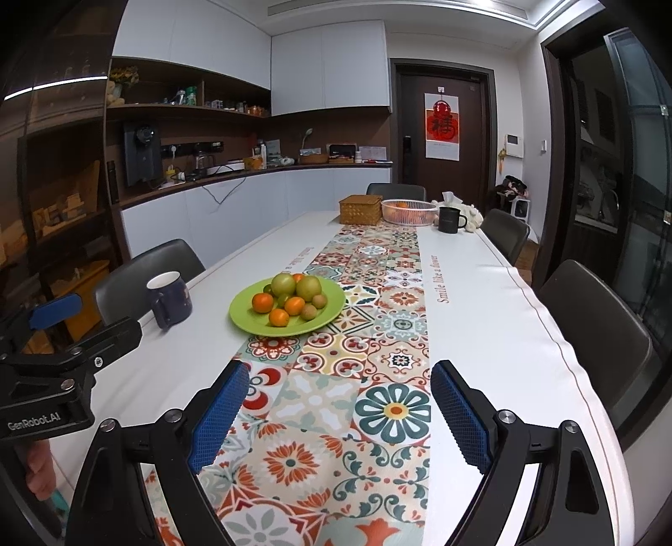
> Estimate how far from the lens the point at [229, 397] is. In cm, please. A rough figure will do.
Its depth is about 9 cm.
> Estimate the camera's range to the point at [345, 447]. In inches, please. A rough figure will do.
Roughly 9 in from the viewpoint.
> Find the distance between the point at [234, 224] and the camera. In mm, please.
About 1478 mm.
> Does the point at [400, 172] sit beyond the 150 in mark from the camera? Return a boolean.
False
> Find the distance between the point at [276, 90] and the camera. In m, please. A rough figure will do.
That's 1.70 m.
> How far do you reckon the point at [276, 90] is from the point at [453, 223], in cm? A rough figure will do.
I'd say 194 cm.
